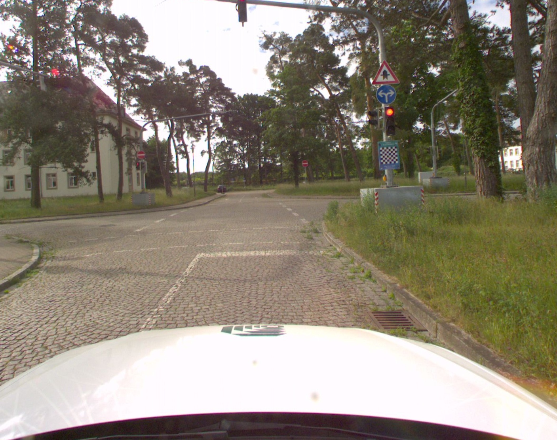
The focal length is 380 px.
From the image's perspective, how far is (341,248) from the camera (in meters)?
8.38

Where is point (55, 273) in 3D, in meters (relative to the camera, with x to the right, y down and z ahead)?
(-4.49, 1.05, 7.47)

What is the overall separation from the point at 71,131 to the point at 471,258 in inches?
1170

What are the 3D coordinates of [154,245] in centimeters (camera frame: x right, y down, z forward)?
(-328, 66, 995)

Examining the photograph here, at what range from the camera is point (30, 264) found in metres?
8.18

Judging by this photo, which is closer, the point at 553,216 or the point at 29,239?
the point at 553,216

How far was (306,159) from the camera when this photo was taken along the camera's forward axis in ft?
137

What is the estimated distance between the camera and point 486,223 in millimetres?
7989

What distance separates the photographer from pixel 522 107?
1191 cm

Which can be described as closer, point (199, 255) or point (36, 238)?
point (199, 255)

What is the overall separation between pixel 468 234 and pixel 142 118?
86.4 ft

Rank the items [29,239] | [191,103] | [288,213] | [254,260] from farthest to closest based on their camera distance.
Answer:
[191,103] → [288,213] → [29,239] → [254,260]

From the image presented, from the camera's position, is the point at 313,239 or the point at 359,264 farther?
the point at 313,239

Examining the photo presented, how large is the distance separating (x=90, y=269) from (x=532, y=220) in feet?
29.9

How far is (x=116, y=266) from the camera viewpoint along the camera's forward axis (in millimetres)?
7555

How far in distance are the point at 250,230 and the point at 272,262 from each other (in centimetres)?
476

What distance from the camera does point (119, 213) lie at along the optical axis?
931 inches

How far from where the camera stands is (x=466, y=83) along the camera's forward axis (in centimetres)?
1233

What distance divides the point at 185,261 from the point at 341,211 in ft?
19.5

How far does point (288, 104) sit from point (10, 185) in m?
39.5

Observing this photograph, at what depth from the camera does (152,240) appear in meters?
10.9

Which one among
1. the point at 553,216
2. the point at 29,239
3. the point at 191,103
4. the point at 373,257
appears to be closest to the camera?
the point at 373,257

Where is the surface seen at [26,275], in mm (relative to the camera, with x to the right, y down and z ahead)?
(-5027, 1096, 7378)
